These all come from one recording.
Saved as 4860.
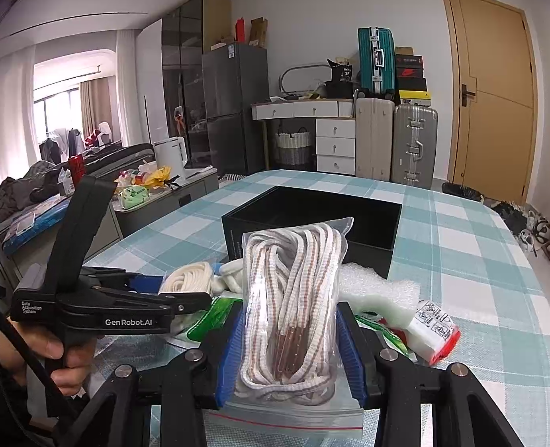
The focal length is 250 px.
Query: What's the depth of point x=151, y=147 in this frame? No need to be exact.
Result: About 1861 millimeters
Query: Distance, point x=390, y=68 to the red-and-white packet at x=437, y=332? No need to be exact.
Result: About 1999 millimeters
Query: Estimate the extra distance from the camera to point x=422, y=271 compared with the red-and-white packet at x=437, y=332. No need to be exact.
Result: About 109 millimeters
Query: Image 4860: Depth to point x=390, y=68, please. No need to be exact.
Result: About 1461 millimeters
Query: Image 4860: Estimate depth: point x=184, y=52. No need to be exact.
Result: About 2252 millimeters
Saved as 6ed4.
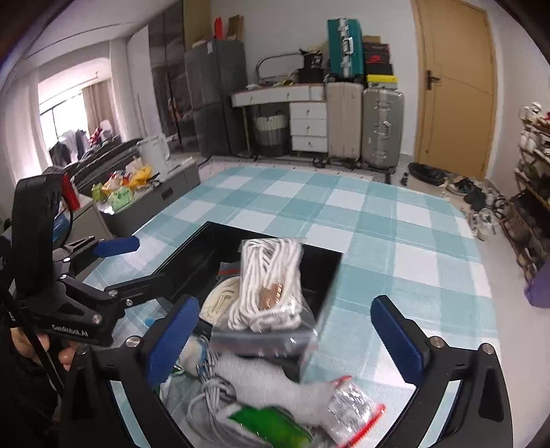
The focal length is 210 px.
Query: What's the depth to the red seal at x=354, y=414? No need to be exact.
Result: About 122 millimeters
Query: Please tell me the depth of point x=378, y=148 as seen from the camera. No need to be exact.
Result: About 1518 millimeters
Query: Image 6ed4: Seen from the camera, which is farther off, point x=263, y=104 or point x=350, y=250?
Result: Point x=263, y=104
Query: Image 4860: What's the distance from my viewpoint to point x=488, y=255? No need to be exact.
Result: About 268 millimeters
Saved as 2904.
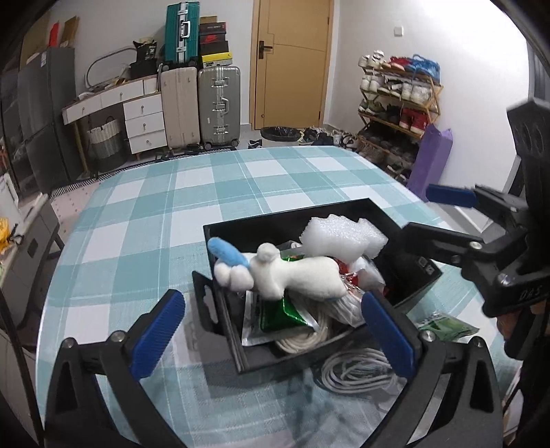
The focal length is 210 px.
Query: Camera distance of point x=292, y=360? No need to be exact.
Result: About 98 millimeters
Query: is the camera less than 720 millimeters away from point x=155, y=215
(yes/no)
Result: Yes
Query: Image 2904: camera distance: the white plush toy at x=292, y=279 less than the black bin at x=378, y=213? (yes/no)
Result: Yes
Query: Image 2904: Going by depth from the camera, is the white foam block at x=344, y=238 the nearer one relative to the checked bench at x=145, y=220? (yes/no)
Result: Yes
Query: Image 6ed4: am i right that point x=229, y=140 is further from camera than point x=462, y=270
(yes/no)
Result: Yes
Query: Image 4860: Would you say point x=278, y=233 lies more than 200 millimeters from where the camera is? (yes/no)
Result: No
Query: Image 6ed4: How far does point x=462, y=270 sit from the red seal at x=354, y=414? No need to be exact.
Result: About 279 millimeters
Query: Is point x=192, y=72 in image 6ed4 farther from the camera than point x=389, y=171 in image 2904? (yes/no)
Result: Yes
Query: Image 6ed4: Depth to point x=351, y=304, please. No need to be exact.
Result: About 236 millimeters
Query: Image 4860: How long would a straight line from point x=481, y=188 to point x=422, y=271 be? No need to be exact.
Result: About 2336 millimeters
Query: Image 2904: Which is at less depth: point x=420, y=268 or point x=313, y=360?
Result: Point x=313, y=360
